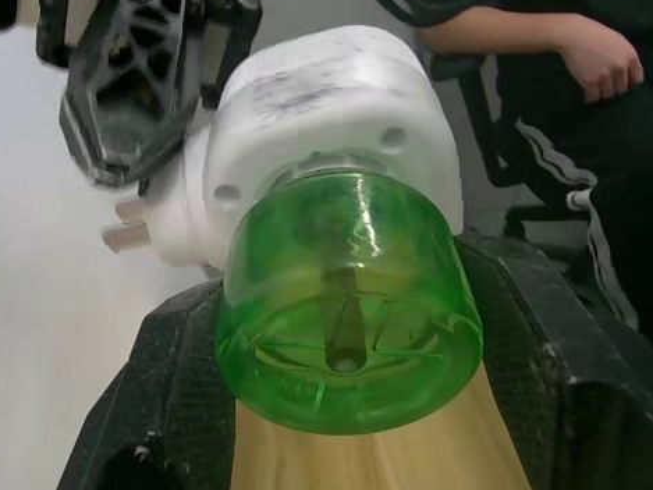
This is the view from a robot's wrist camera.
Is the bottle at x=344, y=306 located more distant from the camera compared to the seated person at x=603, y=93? no
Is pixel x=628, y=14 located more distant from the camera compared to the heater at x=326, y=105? yes
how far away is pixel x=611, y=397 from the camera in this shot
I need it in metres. approximately 0.063 m
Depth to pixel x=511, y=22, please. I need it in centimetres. approximately 86.2 cm
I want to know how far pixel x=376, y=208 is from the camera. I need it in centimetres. approximately 8.7 cm
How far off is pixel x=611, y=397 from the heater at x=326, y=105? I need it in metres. approximately 0.066 m
